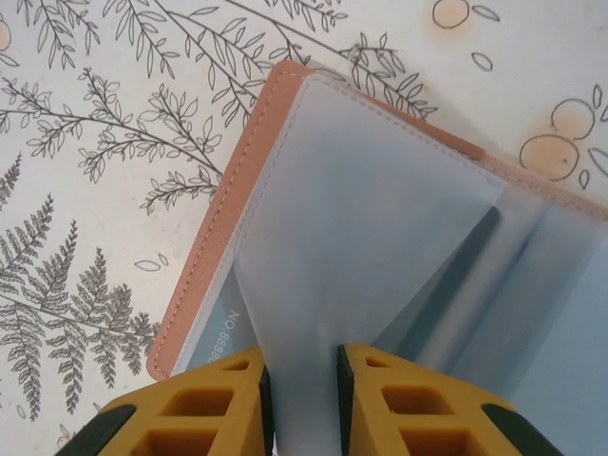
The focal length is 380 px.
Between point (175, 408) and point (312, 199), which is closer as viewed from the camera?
point (175, 408)

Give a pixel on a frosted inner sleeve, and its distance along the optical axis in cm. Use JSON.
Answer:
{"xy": [361, 229], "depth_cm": 9.0}

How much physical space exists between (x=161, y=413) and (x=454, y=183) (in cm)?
7.7

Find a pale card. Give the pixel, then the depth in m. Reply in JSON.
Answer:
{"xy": [220, 334], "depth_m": 0.106}

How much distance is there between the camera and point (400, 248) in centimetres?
9.2

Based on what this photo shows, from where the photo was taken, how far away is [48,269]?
0.129 m

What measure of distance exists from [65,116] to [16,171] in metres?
0.028

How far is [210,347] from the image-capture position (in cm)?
10.8

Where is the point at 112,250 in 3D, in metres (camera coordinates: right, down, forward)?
(-0.063, 0.008, 0.122)

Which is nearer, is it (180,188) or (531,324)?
(531,324)

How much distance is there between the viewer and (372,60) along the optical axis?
97mm

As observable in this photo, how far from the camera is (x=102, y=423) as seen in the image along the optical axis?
0.059 meters

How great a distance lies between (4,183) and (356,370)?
13.5 cm

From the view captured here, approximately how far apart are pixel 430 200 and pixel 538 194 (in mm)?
26

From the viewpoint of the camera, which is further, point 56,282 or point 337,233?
point 56,282

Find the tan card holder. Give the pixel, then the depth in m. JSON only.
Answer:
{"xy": [214, 229], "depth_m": 0.111}

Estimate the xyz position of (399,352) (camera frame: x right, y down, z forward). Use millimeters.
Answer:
(24, 32, 96)

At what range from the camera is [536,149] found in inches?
3.57

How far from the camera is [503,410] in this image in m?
0.061

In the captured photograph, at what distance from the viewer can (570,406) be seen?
0.090m
